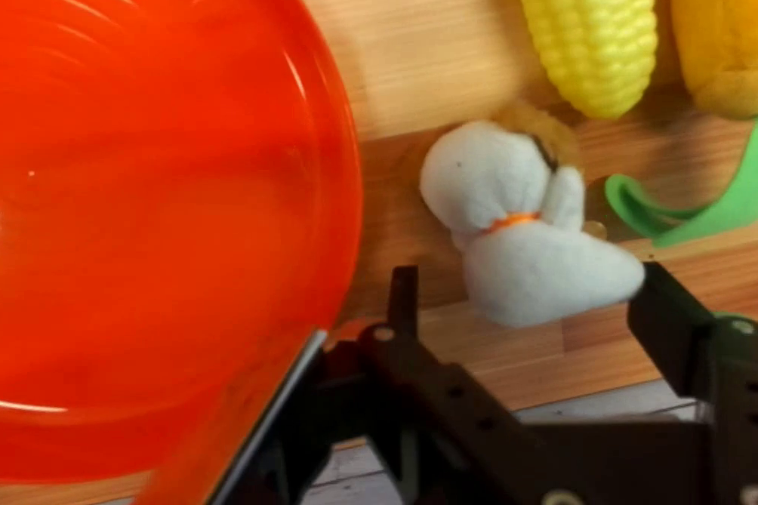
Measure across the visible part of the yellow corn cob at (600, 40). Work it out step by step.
Physical span ~ 3.2 cm
Edges: (532, 40), (657, 40)
Span in pixels = 657 - 532 = 125 px
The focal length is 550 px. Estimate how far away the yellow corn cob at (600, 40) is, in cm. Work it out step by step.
Depth = focal length * physical span / span in pixels = 550 * 3.2 / 125 = 14.1 cm
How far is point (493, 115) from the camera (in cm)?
17.0
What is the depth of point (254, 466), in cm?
8.4
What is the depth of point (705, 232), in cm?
16.4
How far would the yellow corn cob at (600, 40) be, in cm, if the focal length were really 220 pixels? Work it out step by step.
Depth = focal length * physical span / span in pixels = 220 * 3.2 / 125 = 5.6 cm
